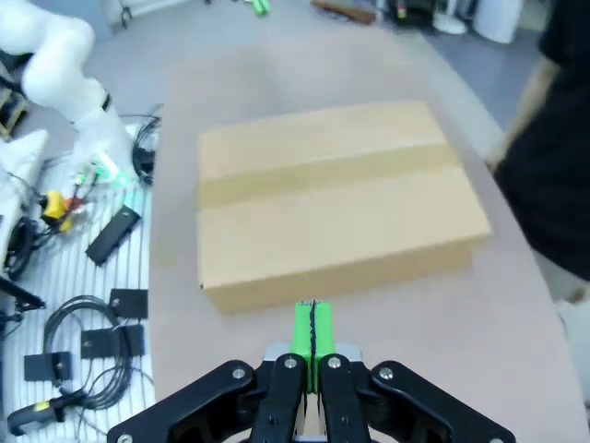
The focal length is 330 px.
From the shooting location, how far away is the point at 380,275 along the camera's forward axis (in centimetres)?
40.6

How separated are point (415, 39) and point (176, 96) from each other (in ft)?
8.22

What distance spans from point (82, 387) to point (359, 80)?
86.9cm

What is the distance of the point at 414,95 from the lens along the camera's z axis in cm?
63.9

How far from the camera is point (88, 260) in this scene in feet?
2.18

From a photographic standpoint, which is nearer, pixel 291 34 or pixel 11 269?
pixel 11 269

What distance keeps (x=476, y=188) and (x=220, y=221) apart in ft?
1.37

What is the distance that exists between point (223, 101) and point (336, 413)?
27.22 inches

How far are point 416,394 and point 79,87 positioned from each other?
0.76 meters

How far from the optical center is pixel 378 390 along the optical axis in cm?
9.3

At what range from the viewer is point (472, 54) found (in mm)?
2286

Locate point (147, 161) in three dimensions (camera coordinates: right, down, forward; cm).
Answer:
(-36.7, -16.6, 75.7)

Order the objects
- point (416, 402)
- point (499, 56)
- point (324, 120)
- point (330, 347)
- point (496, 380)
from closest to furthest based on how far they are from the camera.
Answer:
point (416, 402) → point (330, 347) → point (496, 380) → point (324, 120) → point (499, 56)

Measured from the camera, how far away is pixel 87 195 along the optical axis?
0.73m

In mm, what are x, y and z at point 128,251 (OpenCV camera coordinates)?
(-368, 49, 671)

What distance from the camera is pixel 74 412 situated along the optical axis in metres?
0.48

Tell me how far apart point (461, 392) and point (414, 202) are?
0.833 feet

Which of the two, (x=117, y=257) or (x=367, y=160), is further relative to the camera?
(x=117, y=257)

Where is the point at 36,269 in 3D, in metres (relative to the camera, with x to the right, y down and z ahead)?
(-0.659, 0.101, 0.661)

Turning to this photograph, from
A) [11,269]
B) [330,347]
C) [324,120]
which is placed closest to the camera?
[330,347]

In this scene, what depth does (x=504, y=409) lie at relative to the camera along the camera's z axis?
1.102 feet

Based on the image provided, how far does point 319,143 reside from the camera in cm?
43.9

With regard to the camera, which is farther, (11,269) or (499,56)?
(499,56)
